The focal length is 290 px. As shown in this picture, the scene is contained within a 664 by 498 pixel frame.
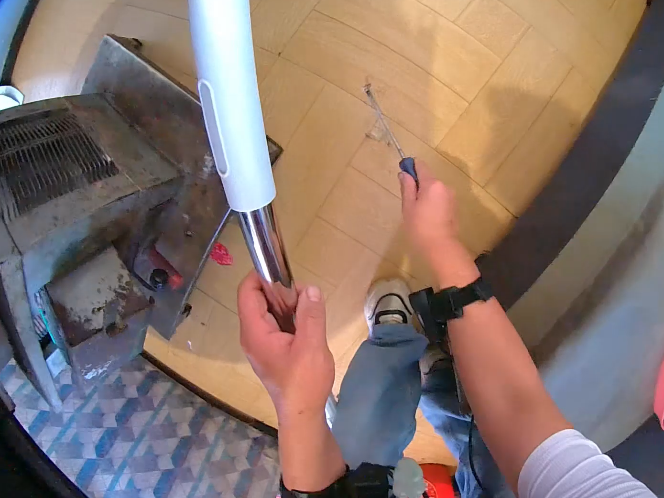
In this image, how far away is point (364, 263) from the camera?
611mm

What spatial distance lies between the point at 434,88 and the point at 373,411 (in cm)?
54.8

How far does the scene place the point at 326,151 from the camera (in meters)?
0.537

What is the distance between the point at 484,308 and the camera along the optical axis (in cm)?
27.7

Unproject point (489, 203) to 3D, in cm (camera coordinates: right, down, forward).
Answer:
(30.2, -9.3, 50.7)

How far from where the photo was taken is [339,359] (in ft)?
2.362

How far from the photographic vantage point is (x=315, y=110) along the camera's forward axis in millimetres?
508

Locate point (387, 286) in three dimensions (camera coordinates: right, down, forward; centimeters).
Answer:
(11.2, 7.5, 58.5)

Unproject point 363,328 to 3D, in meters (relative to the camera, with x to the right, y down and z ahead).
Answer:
(0.072, 0.187, 0.668)

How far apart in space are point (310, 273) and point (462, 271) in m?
0.391

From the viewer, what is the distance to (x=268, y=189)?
16.2 centimetres

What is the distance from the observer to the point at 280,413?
0.205 m

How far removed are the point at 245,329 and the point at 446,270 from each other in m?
0.231

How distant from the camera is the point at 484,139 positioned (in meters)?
0.466

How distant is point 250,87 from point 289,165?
0.446m

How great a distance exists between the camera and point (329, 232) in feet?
1.965

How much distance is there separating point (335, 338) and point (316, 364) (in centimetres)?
51.3

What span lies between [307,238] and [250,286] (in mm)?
408
